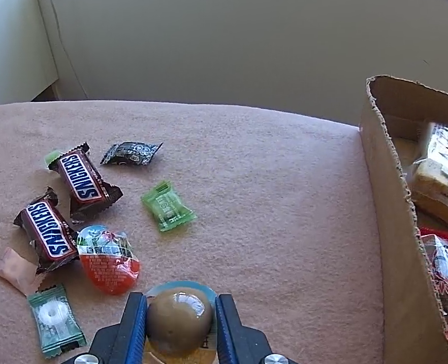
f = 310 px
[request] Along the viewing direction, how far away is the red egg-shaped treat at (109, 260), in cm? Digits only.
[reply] 16.7
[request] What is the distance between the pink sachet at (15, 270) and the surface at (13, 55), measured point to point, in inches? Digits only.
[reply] 25.7
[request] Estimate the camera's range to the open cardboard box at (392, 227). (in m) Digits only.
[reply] 0.166
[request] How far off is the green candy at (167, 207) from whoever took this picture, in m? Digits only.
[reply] 0.211
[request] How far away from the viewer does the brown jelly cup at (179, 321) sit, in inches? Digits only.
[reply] 4.0
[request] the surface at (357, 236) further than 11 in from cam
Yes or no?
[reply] No
